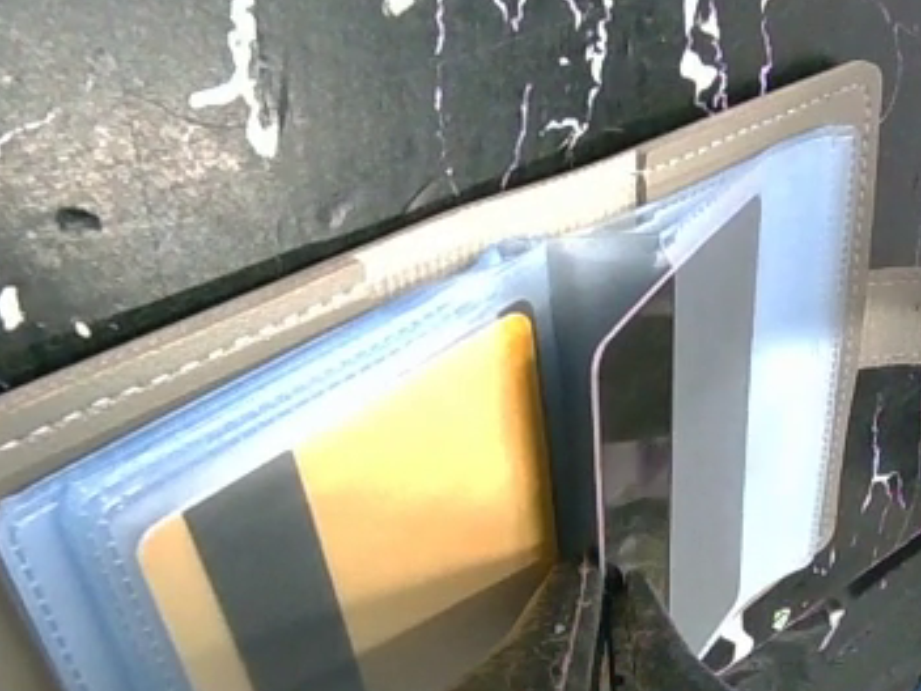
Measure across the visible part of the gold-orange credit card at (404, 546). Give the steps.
Physical span ≈ 5.2 cm
Opposite edges: (190, 676), (547, 461)
Span in pixels = √((547 - 190)² + (676 - 461)²) = 417 px
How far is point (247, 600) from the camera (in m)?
0.107
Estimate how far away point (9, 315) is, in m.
0.094
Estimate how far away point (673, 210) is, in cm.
14.2
